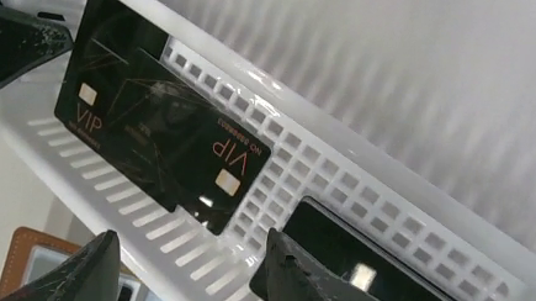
Which side would I find the black credit cards on relative to my fingers, left or right?

left

how far forward along the gripper's pointing direction is the black credit cards relative to the finger tips
Measure in centimetres. Just the number.

8.3

